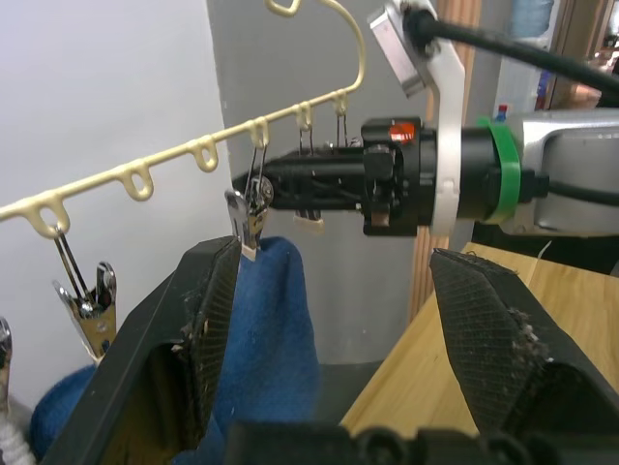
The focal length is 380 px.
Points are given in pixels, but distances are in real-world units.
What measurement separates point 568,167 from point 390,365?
0.272 meters

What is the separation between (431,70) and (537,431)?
0.513 ft

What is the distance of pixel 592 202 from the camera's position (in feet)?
0.563

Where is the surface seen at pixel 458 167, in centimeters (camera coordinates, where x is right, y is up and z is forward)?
(7.3, 3.1, 18.3)

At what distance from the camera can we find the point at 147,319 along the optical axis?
6.6cm

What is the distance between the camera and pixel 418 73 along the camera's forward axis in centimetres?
17.8

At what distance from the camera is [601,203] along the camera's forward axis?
0.169m

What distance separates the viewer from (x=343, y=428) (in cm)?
5.6

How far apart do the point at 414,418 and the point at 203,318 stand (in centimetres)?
32.0

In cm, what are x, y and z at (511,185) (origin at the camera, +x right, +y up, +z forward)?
(9.6, 2.2, 18.0)

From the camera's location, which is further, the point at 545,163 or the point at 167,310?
the point at 545,163

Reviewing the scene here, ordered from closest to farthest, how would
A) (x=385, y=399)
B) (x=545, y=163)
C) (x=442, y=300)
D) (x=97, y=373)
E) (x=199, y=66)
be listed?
(x=97, y=373) → (x=442, y=300) → (x=545, y=163) → (x=385, y=399) → (x=199, y=66)

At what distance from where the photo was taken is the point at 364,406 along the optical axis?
1.129 ft

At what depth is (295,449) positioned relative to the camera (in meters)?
0.050

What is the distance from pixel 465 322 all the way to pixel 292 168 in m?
0.134

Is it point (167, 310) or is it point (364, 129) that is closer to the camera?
point (167, 310)

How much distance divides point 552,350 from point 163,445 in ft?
0.224

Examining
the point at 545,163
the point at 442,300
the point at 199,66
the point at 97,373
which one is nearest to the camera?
the point at 97,373

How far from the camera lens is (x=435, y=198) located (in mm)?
188

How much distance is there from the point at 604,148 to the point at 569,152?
0.043ft

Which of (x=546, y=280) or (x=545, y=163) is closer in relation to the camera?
(x=545, y=163)

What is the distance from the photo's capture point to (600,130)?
0.552 ft

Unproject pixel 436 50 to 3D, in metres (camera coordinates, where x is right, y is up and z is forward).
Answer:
(0.057, 0.081, 0.169)
